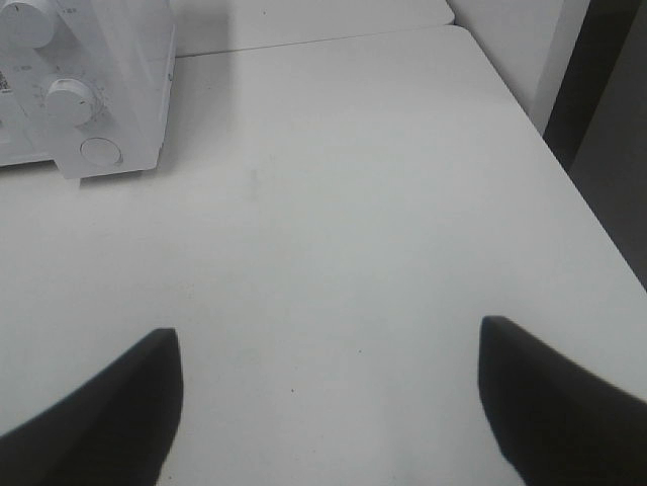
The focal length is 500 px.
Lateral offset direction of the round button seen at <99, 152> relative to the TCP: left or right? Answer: That's left.
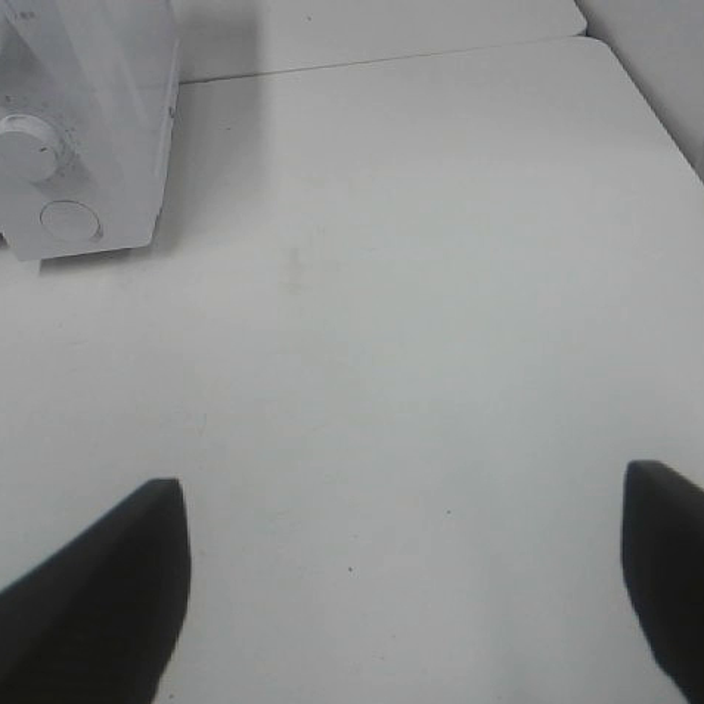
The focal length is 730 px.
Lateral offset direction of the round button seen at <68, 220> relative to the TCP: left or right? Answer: That's left.
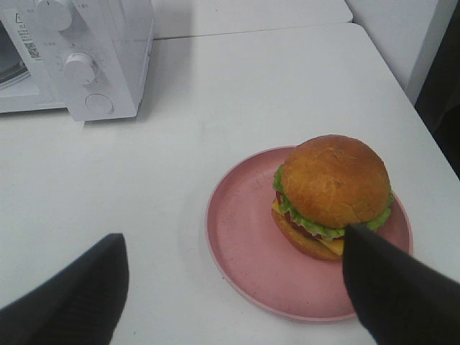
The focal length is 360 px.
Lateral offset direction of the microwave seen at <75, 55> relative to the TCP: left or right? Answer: That's left.
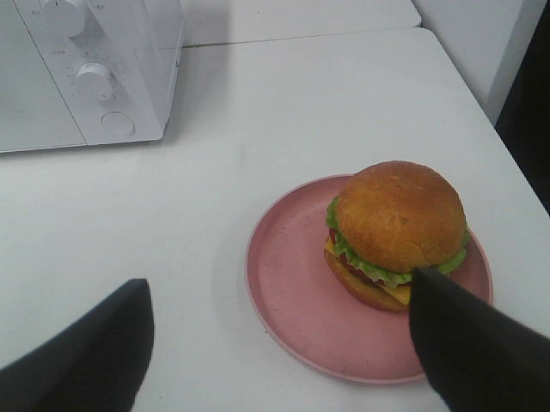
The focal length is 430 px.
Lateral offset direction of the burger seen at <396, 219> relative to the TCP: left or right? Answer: That's right.
